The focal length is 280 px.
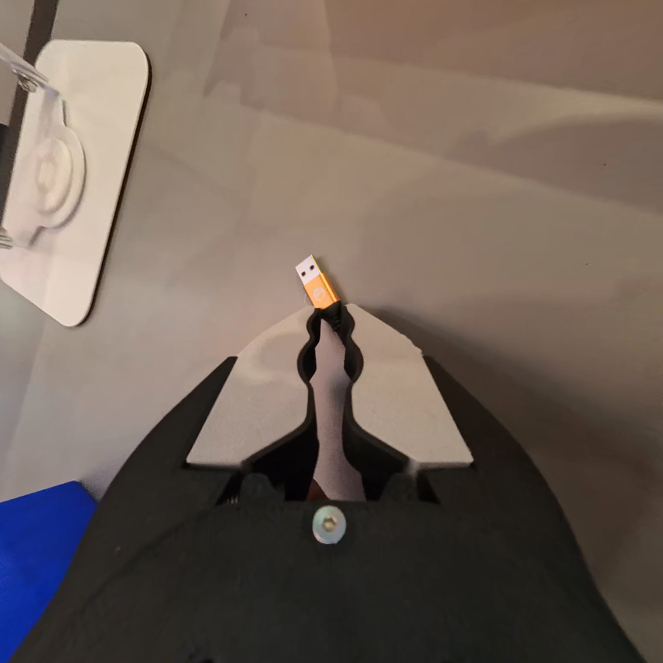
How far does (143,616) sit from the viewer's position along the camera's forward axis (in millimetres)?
40

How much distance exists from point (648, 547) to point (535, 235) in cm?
12.3

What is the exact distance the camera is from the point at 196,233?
0.615 ft

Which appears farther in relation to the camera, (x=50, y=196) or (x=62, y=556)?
(x=50, y=196)

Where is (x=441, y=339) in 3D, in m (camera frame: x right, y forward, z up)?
(0.051, 0.128, -0.004)

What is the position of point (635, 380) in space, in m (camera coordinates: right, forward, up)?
(0.112, 0.103, -0.018)

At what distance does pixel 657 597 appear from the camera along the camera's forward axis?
0.100 meters

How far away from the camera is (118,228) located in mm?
219

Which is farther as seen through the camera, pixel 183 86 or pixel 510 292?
pixel 183 86

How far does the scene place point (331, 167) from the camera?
0.150 meters

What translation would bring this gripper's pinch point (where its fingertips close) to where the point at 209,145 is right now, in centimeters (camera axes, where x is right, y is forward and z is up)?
(-8.1, 4.1, 11.3)

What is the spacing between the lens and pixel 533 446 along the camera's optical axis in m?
0.114

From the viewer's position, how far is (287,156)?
0.161 metres

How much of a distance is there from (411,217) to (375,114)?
0.058 meters

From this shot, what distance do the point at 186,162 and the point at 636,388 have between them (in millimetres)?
269

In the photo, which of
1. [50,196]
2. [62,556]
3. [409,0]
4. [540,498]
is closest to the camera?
[540,498]

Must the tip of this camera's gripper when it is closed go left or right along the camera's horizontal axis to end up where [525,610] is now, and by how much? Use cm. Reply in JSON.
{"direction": "right", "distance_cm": 2.8}

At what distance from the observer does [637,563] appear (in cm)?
10.2

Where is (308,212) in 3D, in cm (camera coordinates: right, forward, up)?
(-1.3, 15.5, 6.6)

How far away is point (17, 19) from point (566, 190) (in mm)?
519

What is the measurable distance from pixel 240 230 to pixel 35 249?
0.770 ft

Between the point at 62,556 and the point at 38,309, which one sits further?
the point at 38,309

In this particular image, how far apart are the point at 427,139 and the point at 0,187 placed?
429mm

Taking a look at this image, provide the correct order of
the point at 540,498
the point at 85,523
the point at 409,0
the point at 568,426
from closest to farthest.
the point at 540,498 → the point at 568,426 → the point at 409,0 → the point at 85,523

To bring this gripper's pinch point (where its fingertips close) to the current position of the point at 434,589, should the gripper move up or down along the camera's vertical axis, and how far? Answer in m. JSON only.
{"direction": "down", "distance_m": 0.049}

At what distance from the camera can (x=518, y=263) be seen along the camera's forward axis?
11.7cm

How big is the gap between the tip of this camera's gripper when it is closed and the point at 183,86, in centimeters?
19.8
